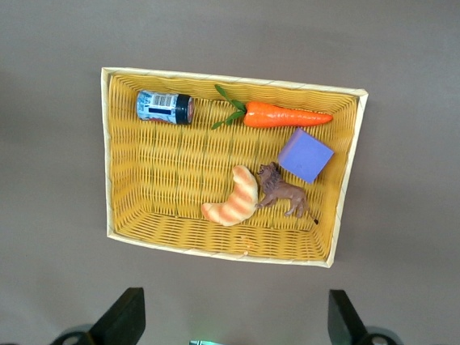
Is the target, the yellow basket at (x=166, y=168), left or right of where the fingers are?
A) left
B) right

A)

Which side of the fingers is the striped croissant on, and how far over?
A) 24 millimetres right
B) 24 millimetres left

B)

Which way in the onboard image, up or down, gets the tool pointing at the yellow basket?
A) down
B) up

B)

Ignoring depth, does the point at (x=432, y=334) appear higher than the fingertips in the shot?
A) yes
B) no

B)

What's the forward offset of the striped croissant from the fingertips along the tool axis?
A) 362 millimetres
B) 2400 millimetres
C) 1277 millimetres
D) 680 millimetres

A)

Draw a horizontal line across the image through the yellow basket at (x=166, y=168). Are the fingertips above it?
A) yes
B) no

B)

